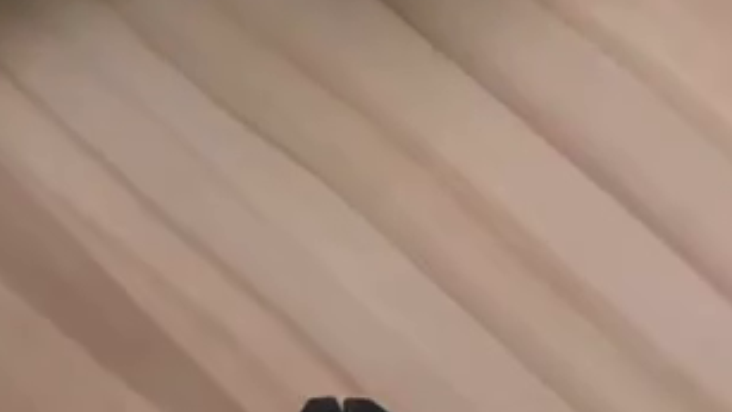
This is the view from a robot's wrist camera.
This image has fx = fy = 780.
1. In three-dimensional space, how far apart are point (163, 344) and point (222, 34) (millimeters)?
roughly 100mm
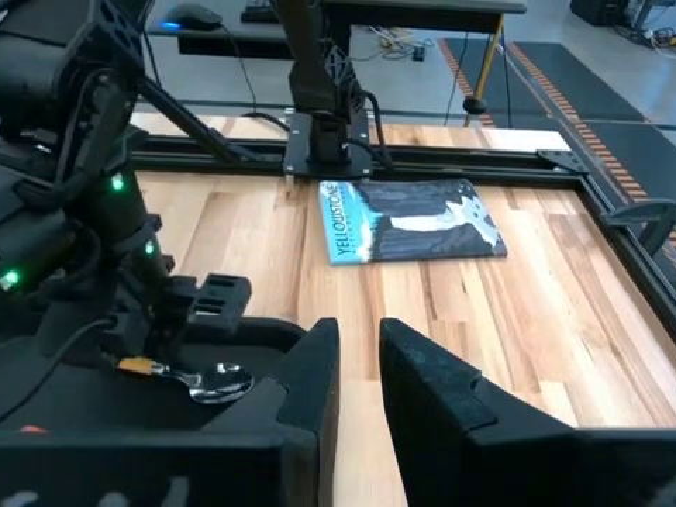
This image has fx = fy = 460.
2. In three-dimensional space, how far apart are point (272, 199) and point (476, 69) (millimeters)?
roughly 3351mm
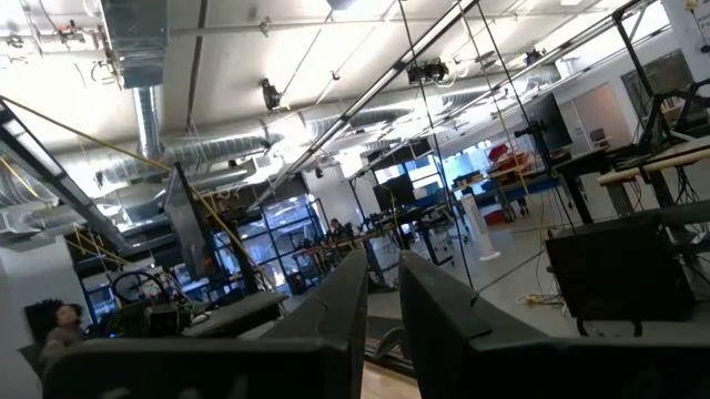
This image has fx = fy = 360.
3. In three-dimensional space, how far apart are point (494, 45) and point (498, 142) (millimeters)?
roughly 1407mm
